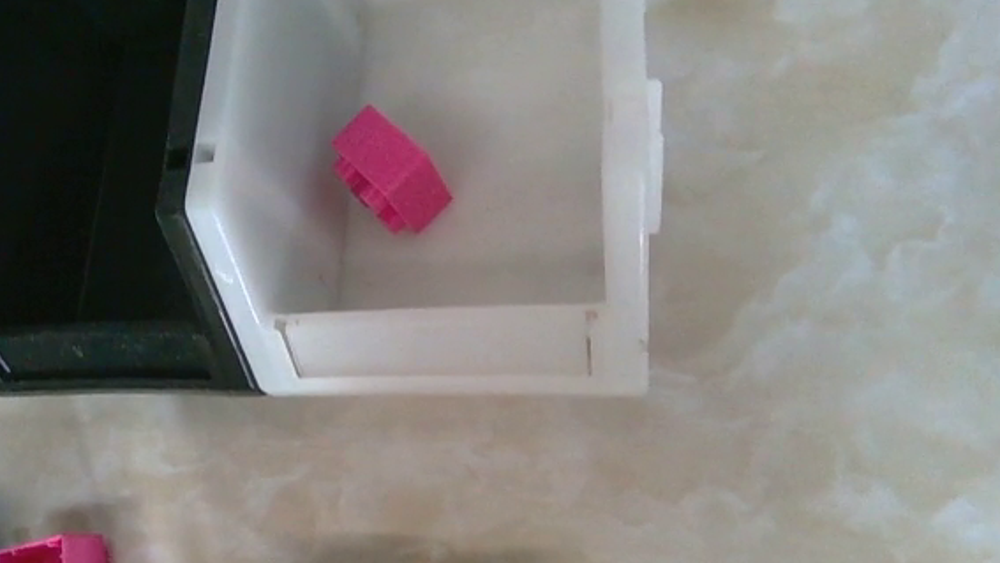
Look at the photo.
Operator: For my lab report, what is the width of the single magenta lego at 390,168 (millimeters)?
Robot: Looks like 27 millimeters.
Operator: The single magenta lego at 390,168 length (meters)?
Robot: 0.043 meters, roughly.
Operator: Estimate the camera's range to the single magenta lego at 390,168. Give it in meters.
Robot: Looks like 0.226 meters.
